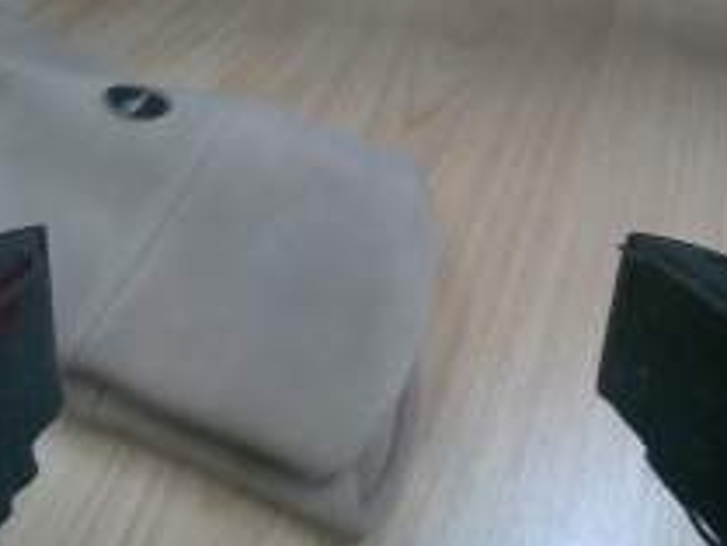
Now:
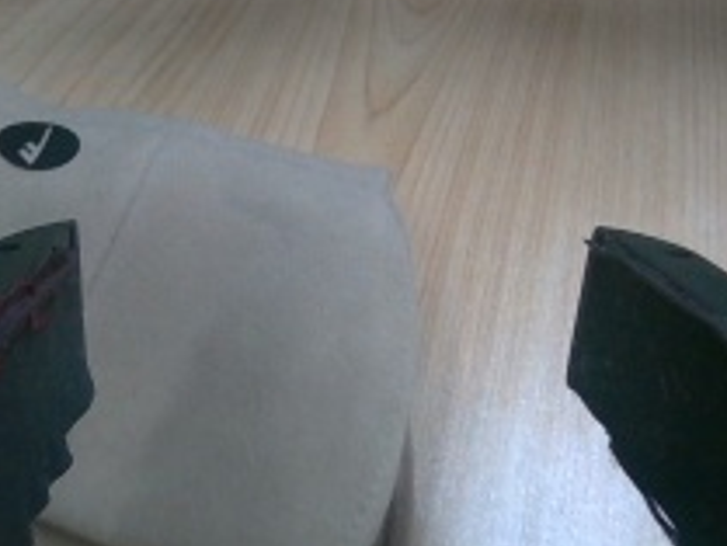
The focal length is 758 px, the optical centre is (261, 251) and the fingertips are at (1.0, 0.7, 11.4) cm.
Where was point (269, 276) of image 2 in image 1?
[316, 217]
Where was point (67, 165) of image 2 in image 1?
[161, 118]
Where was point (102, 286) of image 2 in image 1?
[179, 214]
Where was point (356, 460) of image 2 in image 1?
[373, 361]
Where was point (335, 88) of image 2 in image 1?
[380, 100]
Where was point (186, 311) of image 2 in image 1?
[246, 237]
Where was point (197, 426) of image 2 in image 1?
[249, 322]
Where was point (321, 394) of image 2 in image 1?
[351, 311]
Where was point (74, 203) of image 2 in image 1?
[160, 149]
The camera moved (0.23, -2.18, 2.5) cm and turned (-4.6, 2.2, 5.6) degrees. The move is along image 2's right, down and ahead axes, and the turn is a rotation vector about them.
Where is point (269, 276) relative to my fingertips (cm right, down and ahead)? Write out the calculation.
Same point in image 1: (316, 217)
Lens distortion: small
Corrected for the turn = (316, 217) rotated by (4.6, -2.2, -5.6) degrees = (281, 152)
Parallax in y = 152 - 276 = -124 px
Pixels from centre = 152 - 251 = -99 px
Depth = (focal length * move down - pixels from centre * move ahead) / parallax = (758 * (-2.18) - (-99) * 2.5) / (-124) = (-1652.44 - (-247.5)) / (-124) = -1404.94 / (-124) = 11.3 cm
Right of the camera = (x - centre x) * depth / focal length = (269 - 261) * 11.3 / 758 = 0.1 cm
Down from the camera = (y - centre y) * depth / focal length = (276 - 251) * 11.3 / 758 = 0.4 cm
Offset = (right, down, depth) - fingertips = (0.1, 0.4, 11.3) - (1.0, 0.7, 11.4) = (-0.9, -0.3, -0.1) cm
Between the fingers? yes
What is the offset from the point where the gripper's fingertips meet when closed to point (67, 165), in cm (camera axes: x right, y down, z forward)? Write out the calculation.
Same point in image 1: (161, 118)
Lens distortion: small
Corrected for the turn = (161, 118) rotated by (4.6, -2.2, -5.6) degrees = (113, 65)
Parallax in y = 65 - 165 = -100 px
Pixels from centre = 65 - 251 = -186 px
Depth = (focal length * move down - pixels from centre * move ahead) / parallax = (758 * (-2.18) - (-186) * 2.5) / (-100) = (-1652.44 - (-465)) / (-100) = -1187.44 / (-100) = 11.9 cm
Right of the camera = (x - centre x) * depth / focal length = (67 - 261) * 11.9 / 758 = -3.0 cm
Down from the camera = (y - centre y) * depth / focal length = (165 - 251) * 11.9 / 758 = -1.4 cm
Offset = (right, down, depth) - fingertips = (-3.0, -1.4, 11.9) - (1.0, 0.7, 11.4) = (-4.0, -2.1, 0.5) cm
Between the fingers? no
